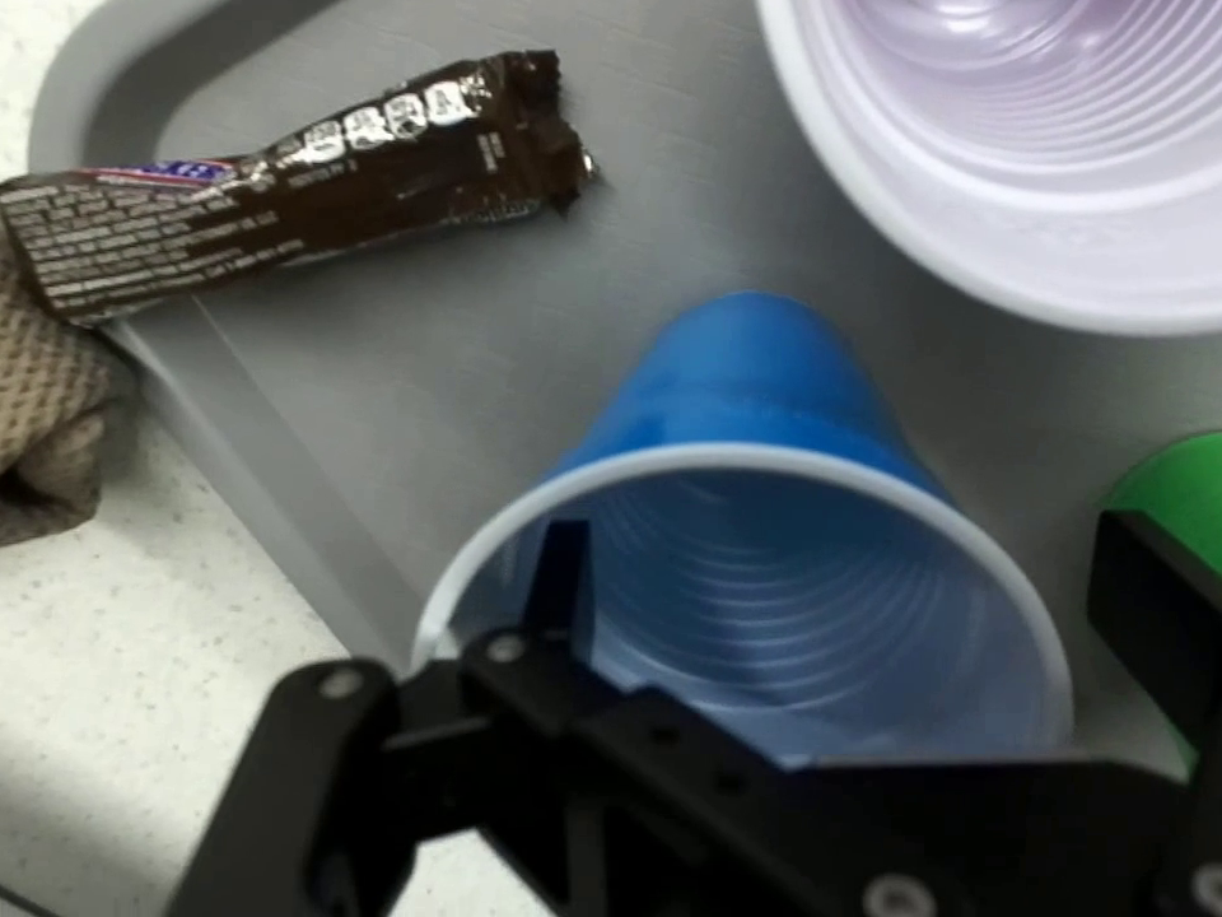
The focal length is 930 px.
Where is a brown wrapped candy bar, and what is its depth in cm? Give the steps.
Position in the image: (316, 177)
Opposite edges: (21, 259), (564, 121)
Apparent span = sqrt((564 - 21)^2 + (259 - 121)^2) = 560 px
Physical span ≈ 12.0 cm
Depth = focal length * physical span / apparent span = 930 * 12.0 / 560 = 19.9 cm
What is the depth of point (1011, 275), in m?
0.104
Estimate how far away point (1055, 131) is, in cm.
15.0
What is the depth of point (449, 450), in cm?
25.2
